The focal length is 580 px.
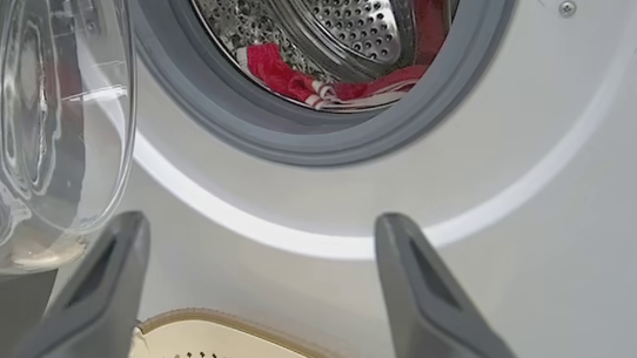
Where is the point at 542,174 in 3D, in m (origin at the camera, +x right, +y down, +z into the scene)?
(0.134, -0.003, 0.374)

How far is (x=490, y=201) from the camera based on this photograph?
1.330 ft

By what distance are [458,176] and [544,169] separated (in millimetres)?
56

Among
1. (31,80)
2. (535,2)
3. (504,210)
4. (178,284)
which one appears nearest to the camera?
(31,80)

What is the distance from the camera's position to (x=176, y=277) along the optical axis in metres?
0.58

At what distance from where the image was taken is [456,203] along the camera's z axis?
420 mm

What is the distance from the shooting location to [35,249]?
0.28m

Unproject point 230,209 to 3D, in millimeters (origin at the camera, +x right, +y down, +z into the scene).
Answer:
(-80, 26, 518)

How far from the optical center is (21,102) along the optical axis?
269mm

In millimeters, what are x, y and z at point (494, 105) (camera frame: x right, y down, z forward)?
(106, -46, 379)

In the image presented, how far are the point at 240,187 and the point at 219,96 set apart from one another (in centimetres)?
8.0

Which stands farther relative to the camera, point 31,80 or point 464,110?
point 464,110

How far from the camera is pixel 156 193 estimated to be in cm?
53.0

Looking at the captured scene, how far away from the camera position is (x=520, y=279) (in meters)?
0.41

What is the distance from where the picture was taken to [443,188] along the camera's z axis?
0.42 meters

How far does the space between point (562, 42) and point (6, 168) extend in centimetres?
29.9

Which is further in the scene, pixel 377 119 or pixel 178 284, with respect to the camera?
pixel 178 284

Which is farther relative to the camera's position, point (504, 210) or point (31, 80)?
point (504, 210)

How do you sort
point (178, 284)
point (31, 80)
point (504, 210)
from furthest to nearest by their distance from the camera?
point (178, 284) → point (504, 210) → point (31, 80)

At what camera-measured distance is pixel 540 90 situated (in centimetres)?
36.2

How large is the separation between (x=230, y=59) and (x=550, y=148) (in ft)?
0.95

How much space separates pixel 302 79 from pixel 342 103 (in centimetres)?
4.2

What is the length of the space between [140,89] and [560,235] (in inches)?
13.76
